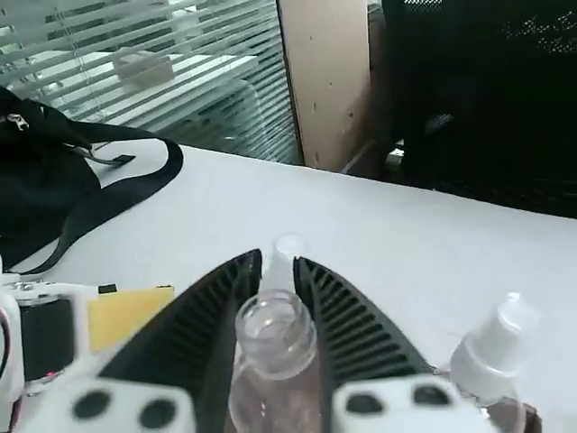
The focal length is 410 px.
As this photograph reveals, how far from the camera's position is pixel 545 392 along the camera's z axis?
0.912 ft

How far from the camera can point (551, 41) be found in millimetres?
417

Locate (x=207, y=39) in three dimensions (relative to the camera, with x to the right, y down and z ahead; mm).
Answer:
(-188, -376, 865)

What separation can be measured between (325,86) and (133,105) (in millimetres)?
593

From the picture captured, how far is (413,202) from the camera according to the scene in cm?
49.5

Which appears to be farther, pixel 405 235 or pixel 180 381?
pixel 405 235

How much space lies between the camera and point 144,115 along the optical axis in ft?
2.61

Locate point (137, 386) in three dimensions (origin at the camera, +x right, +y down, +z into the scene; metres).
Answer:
(-0.030, 0.032, 0.078)

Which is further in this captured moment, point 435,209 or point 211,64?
point 211,64

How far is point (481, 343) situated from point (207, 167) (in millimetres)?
551

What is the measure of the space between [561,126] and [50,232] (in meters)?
0.61

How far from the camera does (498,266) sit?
1.263ft

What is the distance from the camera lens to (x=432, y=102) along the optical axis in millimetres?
550

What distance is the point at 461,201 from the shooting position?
48.3 cm

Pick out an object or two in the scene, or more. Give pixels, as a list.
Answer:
- clear bottle (275, 336)

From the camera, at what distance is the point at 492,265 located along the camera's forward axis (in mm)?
387

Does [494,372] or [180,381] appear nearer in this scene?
[180,381]

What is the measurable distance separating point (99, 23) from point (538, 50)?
0.67 m
